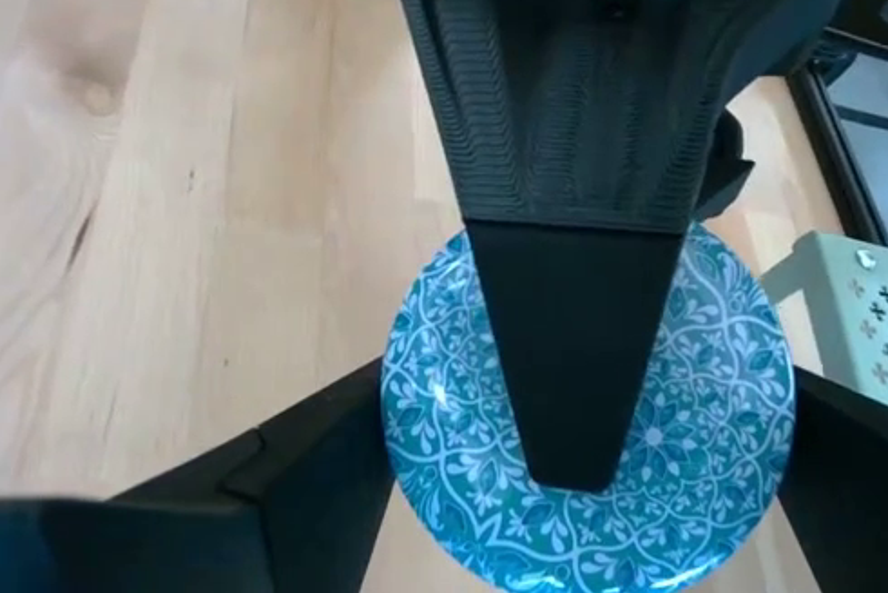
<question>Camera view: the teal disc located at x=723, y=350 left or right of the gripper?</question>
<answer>Right.</answer>
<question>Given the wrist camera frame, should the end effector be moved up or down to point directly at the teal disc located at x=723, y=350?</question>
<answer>Up.</answer>
